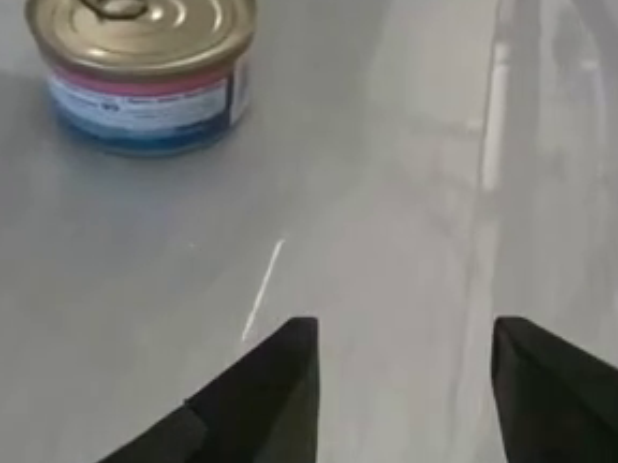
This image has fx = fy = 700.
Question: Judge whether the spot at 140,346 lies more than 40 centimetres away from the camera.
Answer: No.

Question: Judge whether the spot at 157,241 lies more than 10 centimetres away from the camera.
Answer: Yes.

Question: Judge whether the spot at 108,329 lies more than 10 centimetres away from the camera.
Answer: Yes.

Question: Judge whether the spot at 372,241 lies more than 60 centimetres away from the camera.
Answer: No.

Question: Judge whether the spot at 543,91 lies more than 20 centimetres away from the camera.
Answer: Yes.

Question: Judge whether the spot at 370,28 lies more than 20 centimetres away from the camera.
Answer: Yes.

